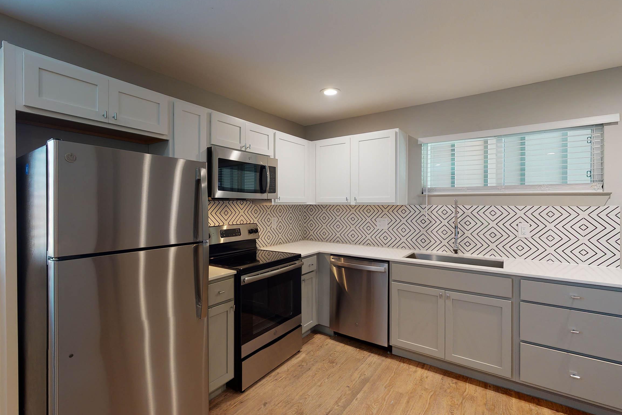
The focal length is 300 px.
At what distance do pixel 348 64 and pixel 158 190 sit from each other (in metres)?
1.64

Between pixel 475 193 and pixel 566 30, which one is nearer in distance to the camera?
pixel 566 30

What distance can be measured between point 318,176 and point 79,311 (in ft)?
8.71

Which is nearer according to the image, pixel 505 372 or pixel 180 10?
pixel 180 10

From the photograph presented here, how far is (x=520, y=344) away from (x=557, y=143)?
5.59 ft

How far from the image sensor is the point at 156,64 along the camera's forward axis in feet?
7.41

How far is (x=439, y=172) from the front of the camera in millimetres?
3162

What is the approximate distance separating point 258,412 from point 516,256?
2523mm

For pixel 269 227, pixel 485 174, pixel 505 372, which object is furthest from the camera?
pixel 269 227

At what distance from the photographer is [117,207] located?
1.45 meters

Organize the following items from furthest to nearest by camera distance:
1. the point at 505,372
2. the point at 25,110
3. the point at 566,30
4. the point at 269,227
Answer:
the point at 269,227 > the point at 505,372 > the point at 566,30 > the point at 25,110

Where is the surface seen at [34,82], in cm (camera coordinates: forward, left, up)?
(150, 141, 64)

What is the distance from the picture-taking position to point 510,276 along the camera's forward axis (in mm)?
2272

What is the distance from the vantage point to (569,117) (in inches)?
99.7

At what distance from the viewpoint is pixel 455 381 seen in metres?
2.47

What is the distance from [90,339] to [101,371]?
173 millimetres

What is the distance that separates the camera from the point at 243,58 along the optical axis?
2.18 m

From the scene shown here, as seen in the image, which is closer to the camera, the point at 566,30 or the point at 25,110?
the point at 25,110

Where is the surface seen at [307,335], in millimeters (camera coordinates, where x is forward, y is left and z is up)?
(3231, 38, -1379)

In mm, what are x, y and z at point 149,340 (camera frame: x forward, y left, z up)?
(1568, 853, -701)

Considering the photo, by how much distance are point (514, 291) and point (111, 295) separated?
2.63 meters

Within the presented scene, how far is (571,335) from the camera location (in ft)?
6.81

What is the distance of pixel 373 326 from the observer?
2.88m
